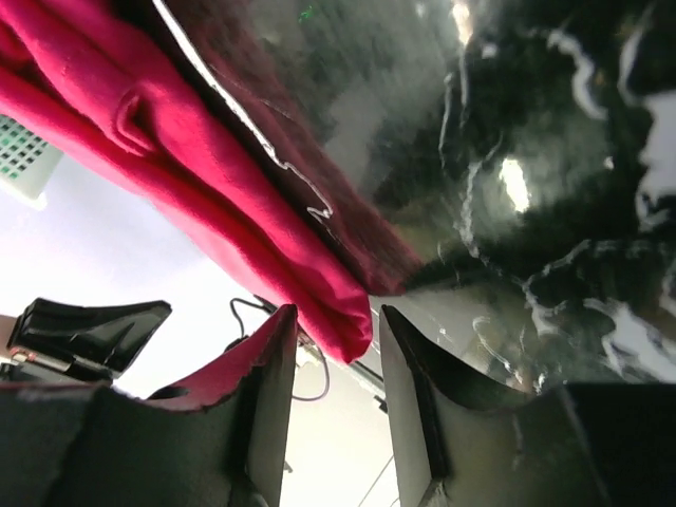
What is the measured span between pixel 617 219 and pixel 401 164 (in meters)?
0.03

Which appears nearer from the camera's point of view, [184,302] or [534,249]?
[534,249]

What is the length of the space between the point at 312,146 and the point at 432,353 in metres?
0.06

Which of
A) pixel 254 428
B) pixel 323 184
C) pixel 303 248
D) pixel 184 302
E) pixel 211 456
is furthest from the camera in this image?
pixel 184 302

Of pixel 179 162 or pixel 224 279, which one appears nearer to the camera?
pixel 179 162

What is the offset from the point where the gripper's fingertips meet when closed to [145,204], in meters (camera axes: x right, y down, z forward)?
(-0.407, -0.131, 0.704)

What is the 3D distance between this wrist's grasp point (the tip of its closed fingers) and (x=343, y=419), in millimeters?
2048

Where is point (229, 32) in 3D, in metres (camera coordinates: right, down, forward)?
(-0.020, -0.040, 0.073)

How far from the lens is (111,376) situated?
1.390 feet

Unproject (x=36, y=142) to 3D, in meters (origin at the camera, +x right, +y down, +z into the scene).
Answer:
(-0.402, -0.152, 0.537)

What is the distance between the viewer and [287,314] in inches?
5.29

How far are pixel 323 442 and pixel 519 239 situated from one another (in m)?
2.11

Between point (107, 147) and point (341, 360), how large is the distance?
0.381 feet

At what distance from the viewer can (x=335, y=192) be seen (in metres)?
0.10

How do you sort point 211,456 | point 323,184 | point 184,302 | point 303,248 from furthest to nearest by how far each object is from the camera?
point 184,302 → point 303,248 → point 323,184 → point 211,456

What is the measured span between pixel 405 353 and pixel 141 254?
90.5 centimetres

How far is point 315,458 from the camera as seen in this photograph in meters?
1.97

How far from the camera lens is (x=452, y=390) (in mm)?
75

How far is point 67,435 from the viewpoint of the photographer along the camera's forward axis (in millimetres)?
32

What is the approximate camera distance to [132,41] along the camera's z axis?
0.308 ft

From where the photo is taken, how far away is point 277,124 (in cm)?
9.3

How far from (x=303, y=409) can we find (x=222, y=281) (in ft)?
3.45

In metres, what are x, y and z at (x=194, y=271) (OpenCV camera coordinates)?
(-0.349, 0.033, 0.979)

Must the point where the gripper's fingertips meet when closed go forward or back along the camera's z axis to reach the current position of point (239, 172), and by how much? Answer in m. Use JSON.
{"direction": "back", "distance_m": 0.030}

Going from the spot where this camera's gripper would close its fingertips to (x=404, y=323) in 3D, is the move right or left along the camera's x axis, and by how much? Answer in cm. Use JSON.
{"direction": "right", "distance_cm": 2.0}

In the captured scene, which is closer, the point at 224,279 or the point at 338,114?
the point at 338,114

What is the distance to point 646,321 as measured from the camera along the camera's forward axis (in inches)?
2.46
